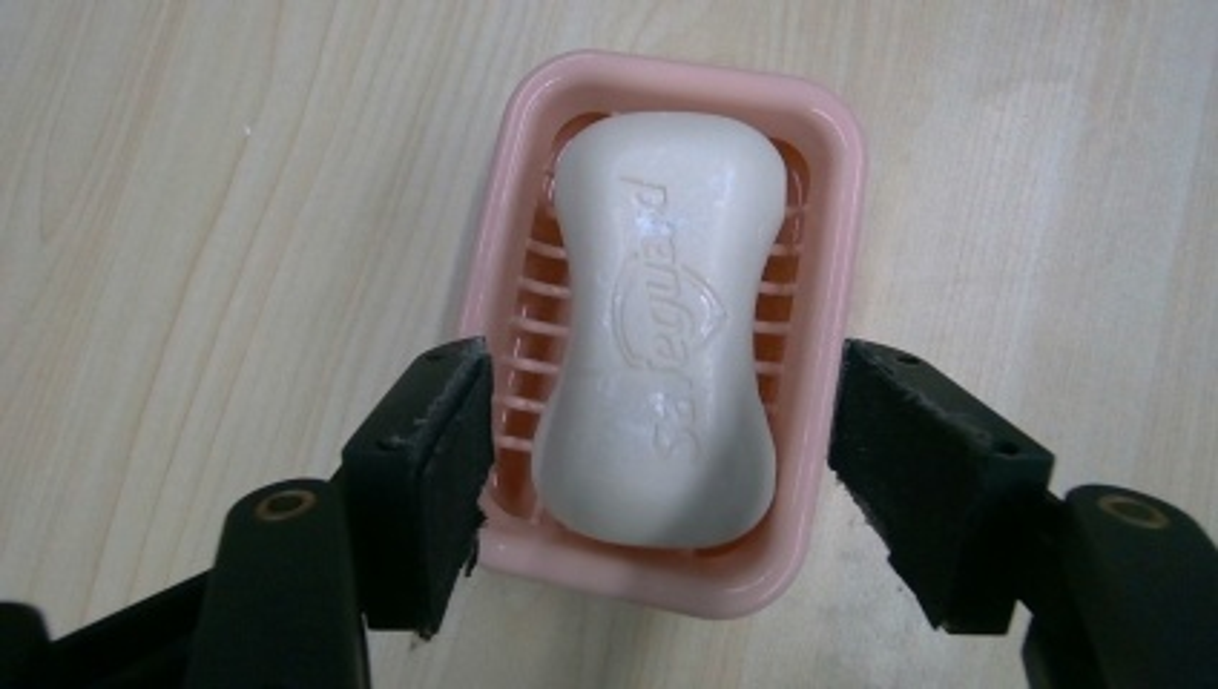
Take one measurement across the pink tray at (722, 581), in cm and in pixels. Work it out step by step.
Actual size ≈ 12.2 cm
Opposite edges: (613, 594), (689, 63)
Size in the image = √((689 − 613)² + (594 − 63)²) = 536 px
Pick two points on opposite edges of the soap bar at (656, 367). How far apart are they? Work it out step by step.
Actual size ≈ 8.9 cm
Opposite edges: (651, 543), (665, 113)
Size in the image = √((665 − 651)² + (543 − 113)²) = 430 px
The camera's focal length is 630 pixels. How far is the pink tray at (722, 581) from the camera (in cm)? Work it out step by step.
Distance = focal length × actual size / size in the image = 630 × 12.2 / 536 = 14.3 cm
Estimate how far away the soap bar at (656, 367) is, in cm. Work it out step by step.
Distance = focal length × actual size / size in the image = 630 × 8.9 / 430 = 13.0 cm
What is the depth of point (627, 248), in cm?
12.5
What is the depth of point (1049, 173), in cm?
16.5
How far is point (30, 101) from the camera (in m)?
0.20
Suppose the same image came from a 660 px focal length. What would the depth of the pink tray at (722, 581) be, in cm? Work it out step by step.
Distance = focal length × actual size / size in the image = 660 × 12.2 / 536 = 15.0 cm
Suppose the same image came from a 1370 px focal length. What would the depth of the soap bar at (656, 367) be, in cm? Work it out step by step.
Distance = focal length × actual size / size in the image = 1370 × 8.9 / 430 = 28.4 cm
